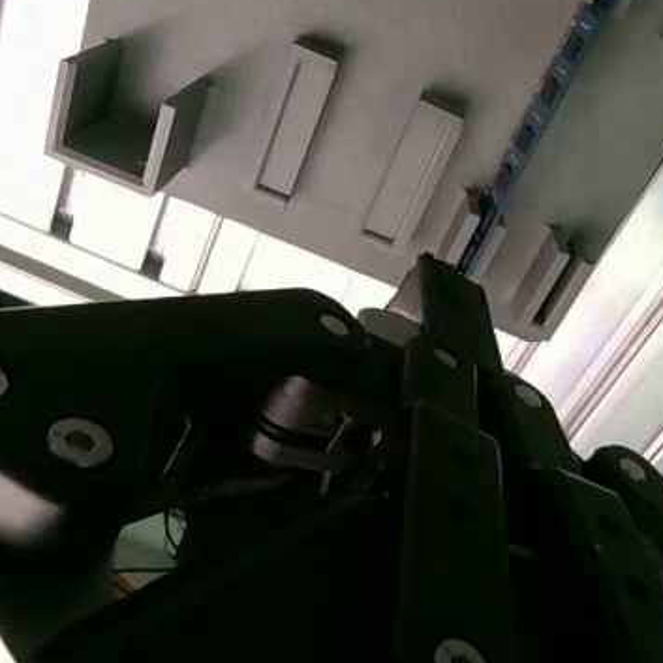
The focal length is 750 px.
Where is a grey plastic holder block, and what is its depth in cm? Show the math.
Pixel: (303, 91)
Opposite edges: (267, 195), (316, 51)
Span in pixels = √((316 − 267)² + (195 − 51)²) = 152 px
True span ≈ 5.4 cm
Depth = focal length × true span ÷ span in pixels = 750 × 5.4 ÷ 152 = 26.6 cm
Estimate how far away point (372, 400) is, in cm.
11.2
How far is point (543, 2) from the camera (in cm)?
24.4
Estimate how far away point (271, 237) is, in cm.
29.4
